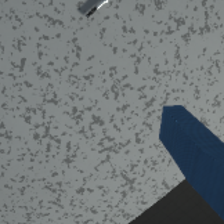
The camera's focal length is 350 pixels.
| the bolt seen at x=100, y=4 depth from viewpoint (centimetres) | 21 |
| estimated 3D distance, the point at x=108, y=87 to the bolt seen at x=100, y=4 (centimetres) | 6 |
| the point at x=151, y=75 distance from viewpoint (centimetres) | 24 |
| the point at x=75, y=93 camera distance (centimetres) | 23 |
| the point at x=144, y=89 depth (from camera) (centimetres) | 24 |
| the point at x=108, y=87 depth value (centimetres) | 24 |
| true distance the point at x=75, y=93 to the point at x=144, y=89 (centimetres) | 5 |
